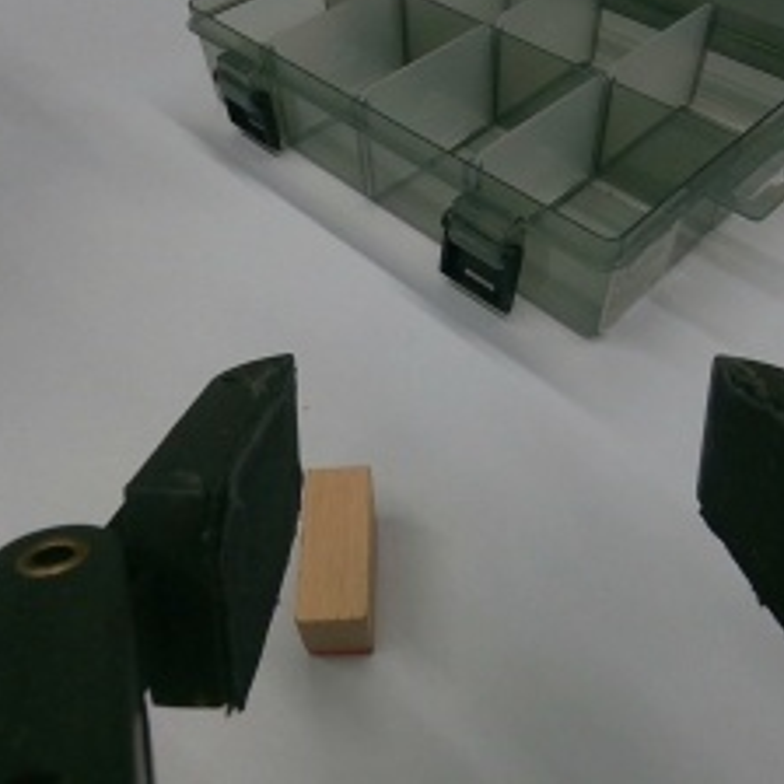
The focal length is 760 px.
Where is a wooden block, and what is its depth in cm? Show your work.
Location: (337, 561)
Edge pixels: (334, 470), (334, 652)
Size in pixels = 652 - 470 = 182 px
Real size ≈ 3.9 cm
Distance = focal length · real size / size in pixels = 760 · 3.9 / 182 = 16.3 cm
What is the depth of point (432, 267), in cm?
24.7
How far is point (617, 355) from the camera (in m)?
0.223
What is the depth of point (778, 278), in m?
0.241
